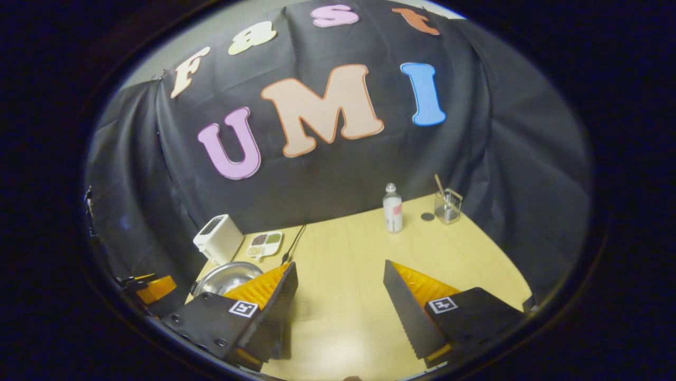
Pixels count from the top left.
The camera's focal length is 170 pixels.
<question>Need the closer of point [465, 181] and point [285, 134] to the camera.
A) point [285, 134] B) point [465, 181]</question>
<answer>A</answer>
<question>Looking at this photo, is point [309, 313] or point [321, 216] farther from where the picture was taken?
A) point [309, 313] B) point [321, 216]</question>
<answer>B</answer>
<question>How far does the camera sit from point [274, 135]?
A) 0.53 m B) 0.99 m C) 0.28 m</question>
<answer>A</answer>
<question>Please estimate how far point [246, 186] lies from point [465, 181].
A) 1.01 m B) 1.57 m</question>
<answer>A</answer>
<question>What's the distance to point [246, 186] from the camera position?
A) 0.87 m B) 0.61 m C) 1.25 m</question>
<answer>B</answer>
